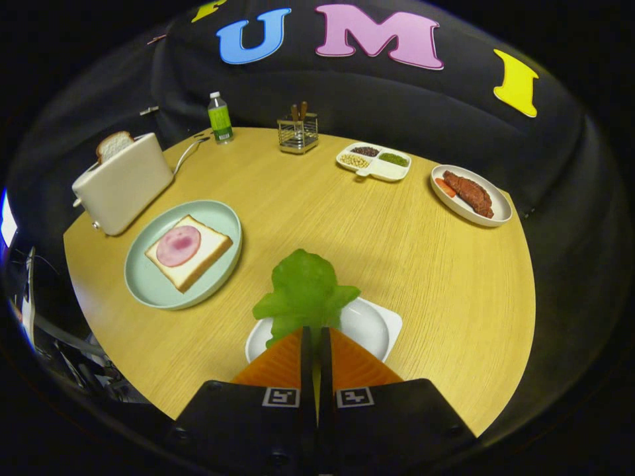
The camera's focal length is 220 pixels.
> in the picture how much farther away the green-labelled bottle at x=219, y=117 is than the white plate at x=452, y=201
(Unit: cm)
17.1 centimetres
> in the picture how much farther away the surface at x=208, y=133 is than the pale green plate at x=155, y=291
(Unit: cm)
47.2 centimetres
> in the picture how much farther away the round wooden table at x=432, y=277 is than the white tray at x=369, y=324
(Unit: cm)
4.3 centimetres
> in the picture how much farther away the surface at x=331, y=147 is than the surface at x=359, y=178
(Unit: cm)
10.5 centimetres
